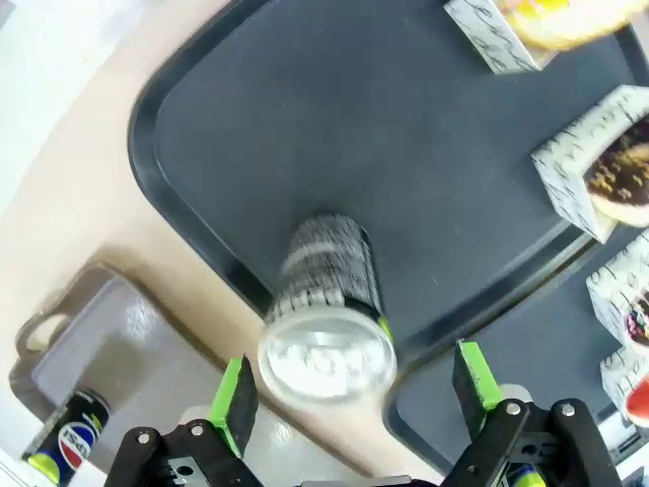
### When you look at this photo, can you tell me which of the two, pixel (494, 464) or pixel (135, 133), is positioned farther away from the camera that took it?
pixel (135, 133)

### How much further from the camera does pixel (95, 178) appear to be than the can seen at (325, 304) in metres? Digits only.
0.089

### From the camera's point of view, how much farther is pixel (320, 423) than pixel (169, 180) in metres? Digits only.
0.097

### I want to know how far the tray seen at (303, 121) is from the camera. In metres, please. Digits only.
0.202

